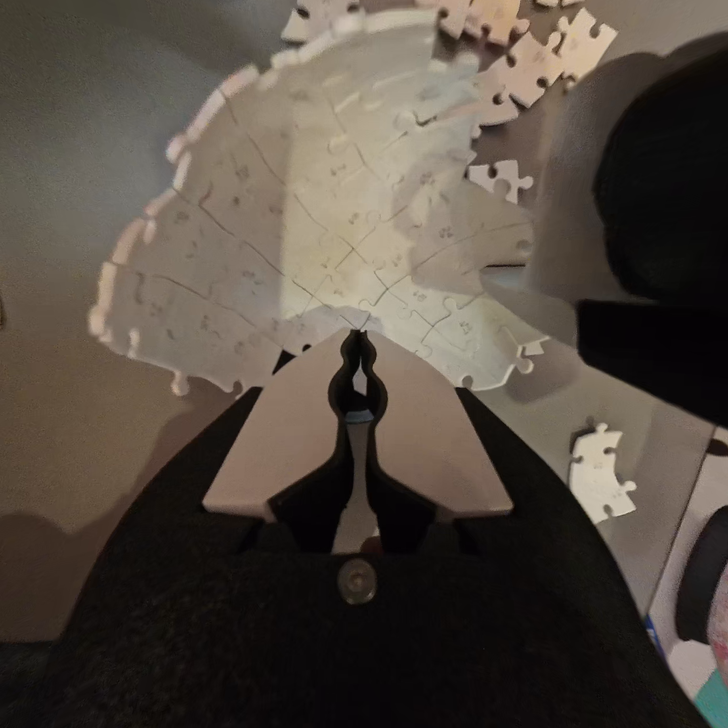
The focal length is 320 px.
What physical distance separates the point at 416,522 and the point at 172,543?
47mm

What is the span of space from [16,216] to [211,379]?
0.116 metres

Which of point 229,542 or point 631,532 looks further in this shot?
point 631,532

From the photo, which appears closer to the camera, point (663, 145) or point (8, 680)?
point (663, 145)

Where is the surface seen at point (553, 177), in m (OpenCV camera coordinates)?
(0.043, -0.043, 0.074)

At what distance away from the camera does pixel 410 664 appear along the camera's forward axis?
0.137 ft

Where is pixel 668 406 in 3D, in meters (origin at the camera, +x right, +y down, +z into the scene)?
(0.184, 0.026, 0.197)

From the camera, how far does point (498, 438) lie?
79mm

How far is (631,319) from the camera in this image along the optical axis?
0.066 m

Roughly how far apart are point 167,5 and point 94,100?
0.051m

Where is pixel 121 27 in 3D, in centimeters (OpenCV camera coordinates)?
(-10.2, -14.1, 13.0)

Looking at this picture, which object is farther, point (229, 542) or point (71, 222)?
point (71, 222)

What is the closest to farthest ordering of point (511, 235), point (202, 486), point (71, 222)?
point (202, 486), point (511, 235), point (71, 222)

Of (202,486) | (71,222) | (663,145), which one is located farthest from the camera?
(71,222)

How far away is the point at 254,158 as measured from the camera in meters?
0.079

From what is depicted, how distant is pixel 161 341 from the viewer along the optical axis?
3.33 inches

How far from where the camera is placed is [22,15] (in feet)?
0.408

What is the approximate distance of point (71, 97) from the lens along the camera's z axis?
130mm

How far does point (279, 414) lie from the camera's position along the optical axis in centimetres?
8.4

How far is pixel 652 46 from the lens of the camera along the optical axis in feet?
0.556

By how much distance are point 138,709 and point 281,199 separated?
0.353 feet

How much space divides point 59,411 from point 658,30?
0.356m

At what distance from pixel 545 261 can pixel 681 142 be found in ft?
0.128
